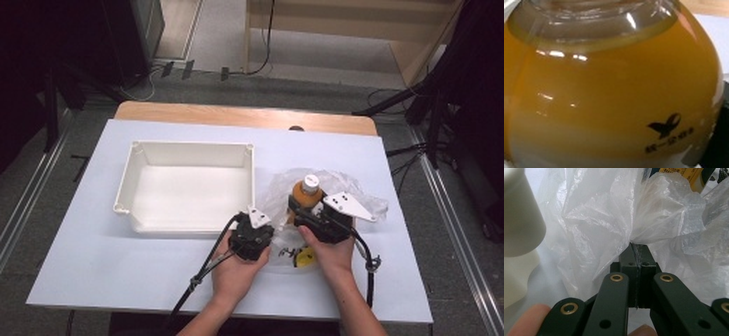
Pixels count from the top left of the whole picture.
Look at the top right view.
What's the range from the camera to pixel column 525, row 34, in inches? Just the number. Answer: 2.7
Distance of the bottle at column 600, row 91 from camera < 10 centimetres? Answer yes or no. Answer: yes
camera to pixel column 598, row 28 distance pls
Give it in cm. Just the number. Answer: 6.5
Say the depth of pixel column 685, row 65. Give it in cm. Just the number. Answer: 6.8
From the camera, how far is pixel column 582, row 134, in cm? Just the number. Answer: 6.0
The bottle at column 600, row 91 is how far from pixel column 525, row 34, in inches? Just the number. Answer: 0.9
